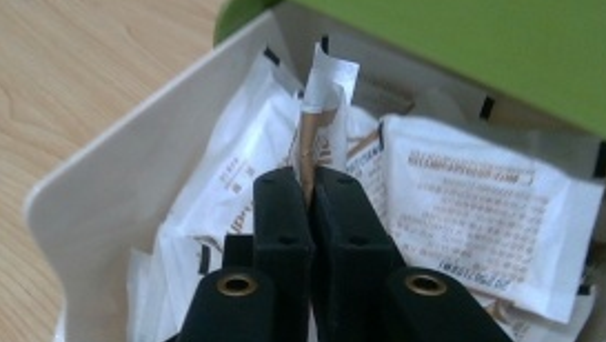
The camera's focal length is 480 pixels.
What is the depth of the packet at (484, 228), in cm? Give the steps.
Actual size ≈ 4.8 cm
Opposite edges: (478, 289), (496, 128)
Size in the image = √((496 - 478)² + (289 - 128)²) = 162 px
Distance from the camera = focal length · actual size / size in the image = 480 · 4.8 / 162 = 14.2 cm
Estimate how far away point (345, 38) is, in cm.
18.5
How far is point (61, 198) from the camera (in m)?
0.129
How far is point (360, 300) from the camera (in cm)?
7.8
